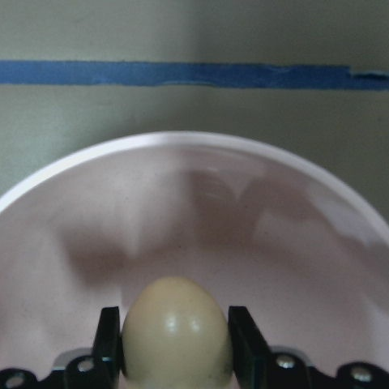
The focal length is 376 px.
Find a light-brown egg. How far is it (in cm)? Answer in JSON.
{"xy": [176, 328], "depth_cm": 13.3}
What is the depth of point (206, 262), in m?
0.17
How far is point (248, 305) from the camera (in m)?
0.18
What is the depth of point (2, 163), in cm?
17.1
